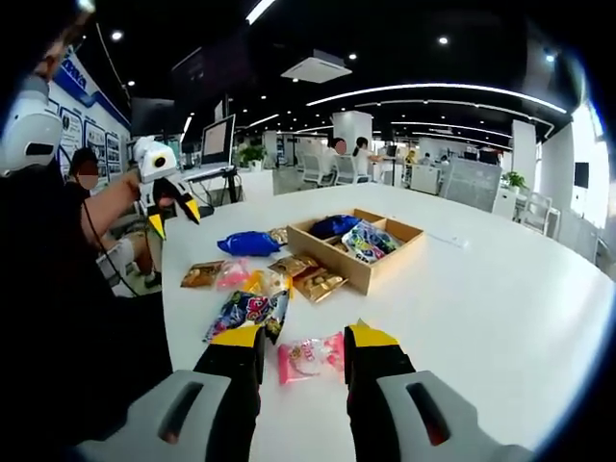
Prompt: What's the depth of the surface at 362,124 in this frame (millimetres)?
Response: Roughly 4940 mm.

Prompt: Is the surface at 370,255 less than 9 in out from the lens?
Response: no

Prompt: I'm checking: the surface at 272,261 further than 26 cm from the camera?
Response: yes

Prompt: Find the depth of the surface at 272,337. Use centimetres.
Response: Around 17.2 cm.

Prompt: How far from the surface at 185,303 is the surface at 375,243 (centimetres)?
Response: That's roughly 30.8 cm.

